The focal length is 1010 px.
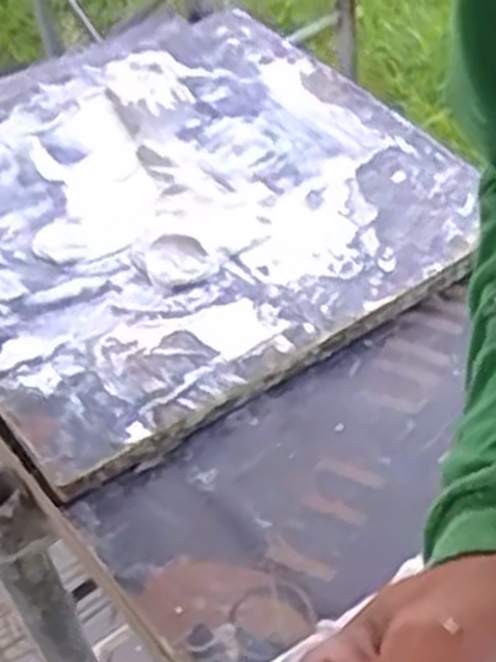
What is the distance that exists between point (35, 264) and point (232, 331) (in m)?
0.164

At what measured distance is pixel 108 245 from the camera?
30.69 inches

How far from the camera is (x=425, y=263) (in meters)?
0.747

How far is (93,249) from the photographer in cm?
78.0

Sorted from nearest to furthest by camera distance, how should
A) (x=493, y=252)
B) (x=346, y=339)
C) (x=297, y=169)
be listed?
1. (x=493, y=252)
2. (x=346, y=339)
3. (x=297, y=169)

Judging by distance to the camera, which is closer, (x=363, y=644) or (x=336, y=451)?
(x=363, y=644)

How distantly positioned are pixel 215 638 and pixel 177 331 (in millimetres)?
232

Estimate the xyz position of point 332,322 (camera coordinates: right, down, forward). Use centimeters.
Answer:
(5.9, -0.5, 71.6)

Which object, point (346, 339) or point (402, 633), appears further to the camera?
point (346, 339)

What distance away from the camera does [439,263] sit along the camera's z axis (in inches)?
29.41

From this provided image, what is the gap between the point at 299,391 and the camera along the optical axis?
70.1 centimetres

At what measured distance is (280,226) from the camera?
0.785 meters

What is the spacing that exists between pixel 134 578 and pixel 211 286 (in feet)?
0.769

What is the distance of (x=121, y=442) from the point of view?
0.657 meters

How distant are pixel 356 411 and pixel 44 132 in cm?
38.8

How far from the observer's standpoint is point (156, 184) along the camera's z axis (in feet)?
2.691

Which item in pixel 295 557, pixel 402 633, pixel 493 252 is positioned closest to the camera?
pixel 402 633

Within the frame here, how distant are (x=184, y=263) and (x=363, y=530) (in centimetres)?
24.9

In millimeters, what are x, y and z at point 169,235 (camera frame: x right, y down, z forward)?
(-57, -69, 768)

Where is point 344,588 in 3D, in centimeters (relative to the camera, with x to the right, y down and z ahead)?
(5.8, 15.3, 59.0)

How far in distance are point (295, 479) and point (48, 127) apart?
1.369 feet

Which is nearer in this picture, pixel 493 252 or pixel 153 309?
pixel 493 252

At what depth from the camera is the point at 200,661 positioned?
565mm
